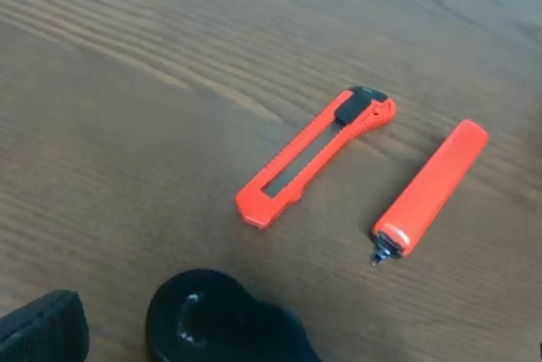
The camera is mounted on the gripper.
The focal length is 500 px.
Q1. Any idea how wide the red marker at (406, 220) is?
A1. approx. 2.2 cm

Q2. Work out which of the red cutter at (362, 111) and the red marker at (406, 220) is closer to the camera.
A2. the red marker

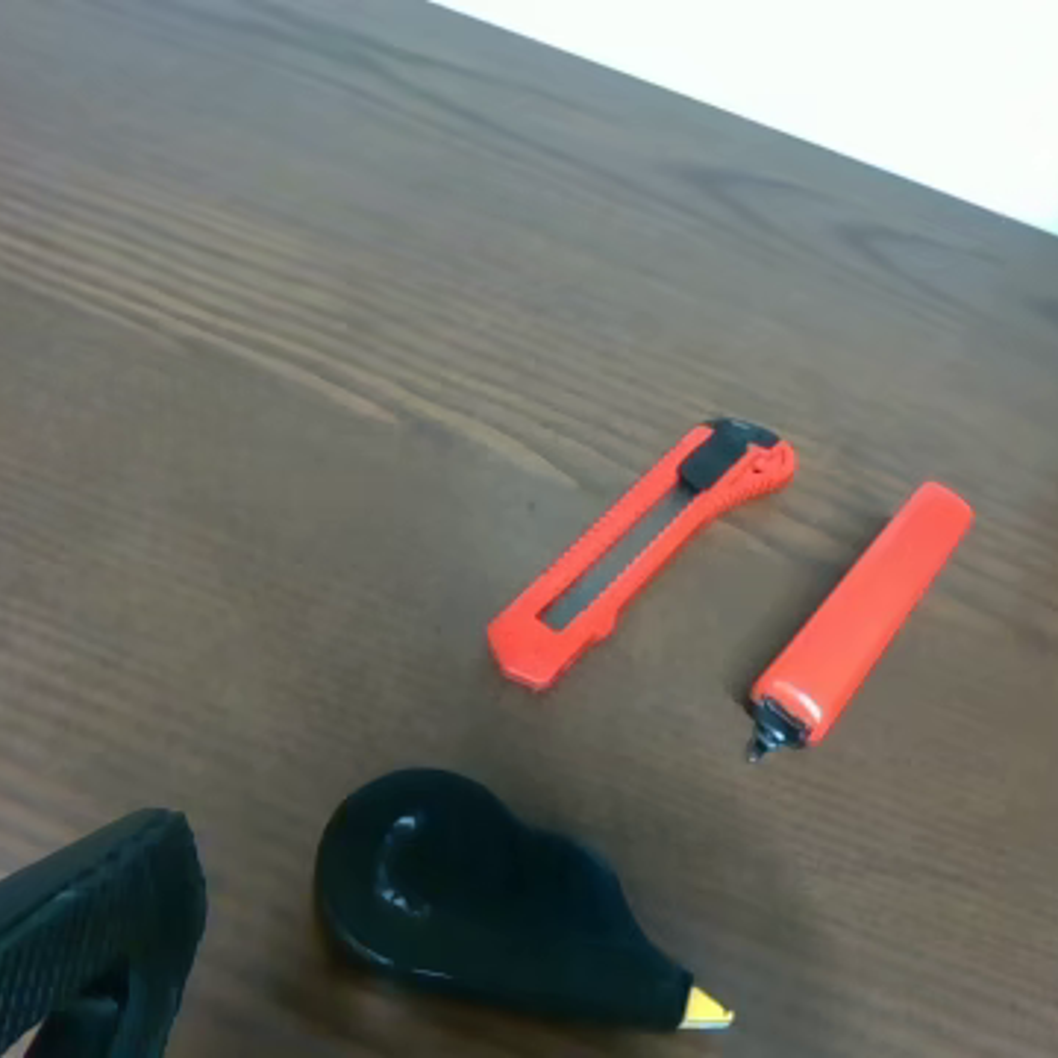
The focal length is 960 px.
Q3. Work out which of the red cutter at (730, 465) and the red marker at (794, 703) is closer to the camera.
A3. the red marker

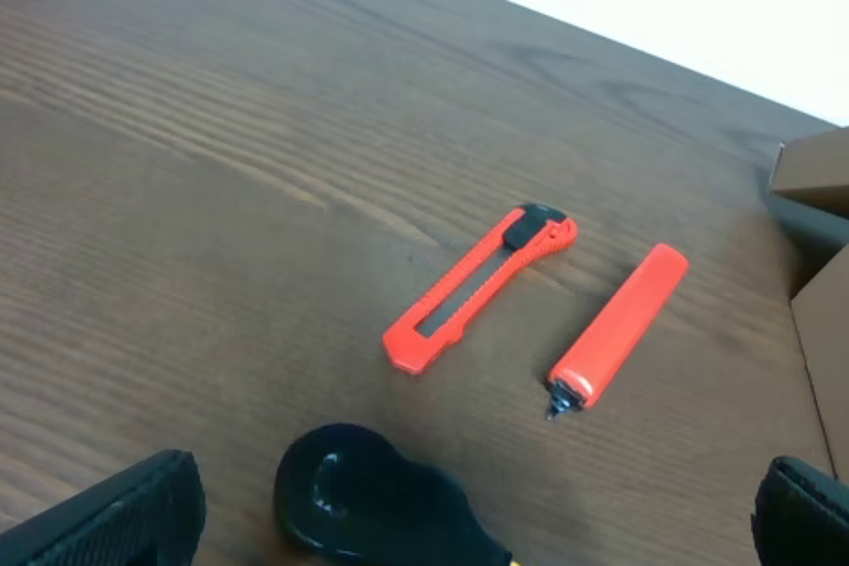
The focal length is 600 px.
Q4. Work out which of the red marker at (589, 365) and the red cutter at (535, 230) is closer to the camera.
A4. the red marker

